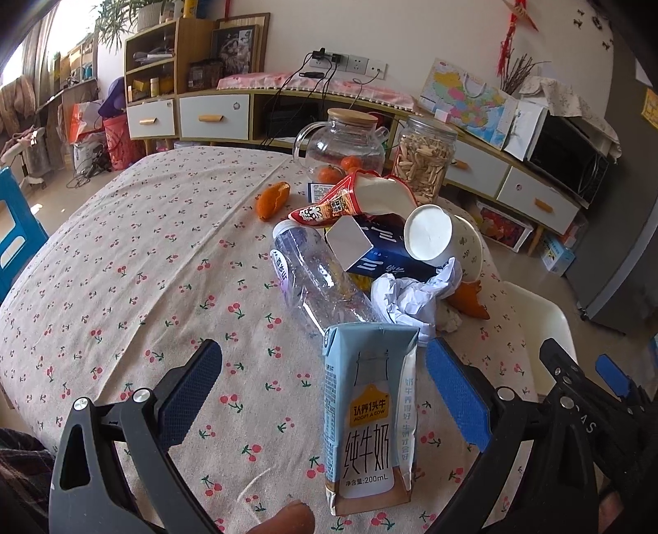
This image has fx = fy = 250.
Question: Is the distance from the camera to the point at (144,237) smaller than the distance from the camera to the point at (195,133)?
Answer: yep

Question: Distance from camera to the point at (224,417): does it exceed 9 centimetres?
Answer: yep

Question: How far away does the point at (534,287) sit from the point where this was shot, in centimeters? Roughly is fine.
Answer: 82

Question: The point at (437,253) or the point at (361,469), farther from camera?
Answer: point at (437,253)

Question: Is the point at (463,319) less than 44 centimetres from the camera?
Answer: yep

